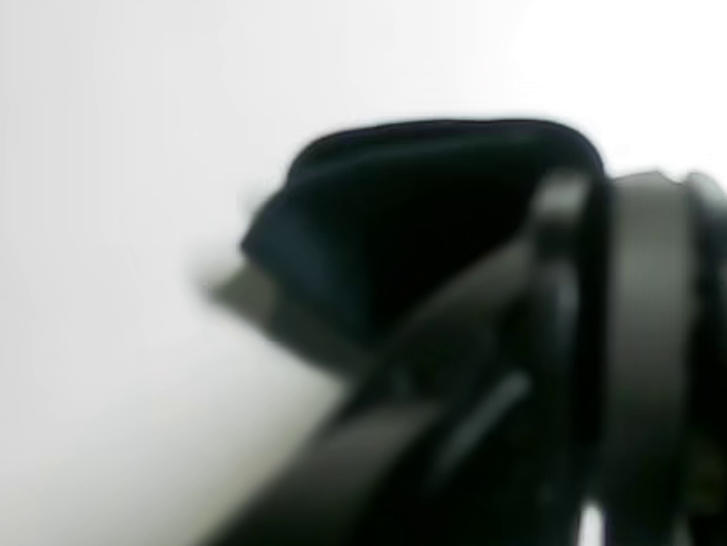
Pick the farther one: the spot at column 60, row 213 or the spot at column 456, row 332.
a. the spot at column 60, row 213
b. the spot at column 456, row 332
a. the spot at column 60, row 213
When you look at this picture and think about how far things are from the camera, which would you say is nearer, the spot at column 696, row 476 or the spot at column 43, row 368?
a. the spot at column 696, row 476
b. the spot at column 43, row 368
a. the spot at column 696, row 476
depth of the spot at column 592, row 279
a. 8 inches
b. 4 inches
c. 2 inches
b. 4 inches
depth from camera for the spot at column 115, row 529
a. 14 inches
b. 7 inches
b. 7 inches
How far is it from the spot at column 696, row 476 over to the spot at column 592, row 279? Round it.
1 inch.
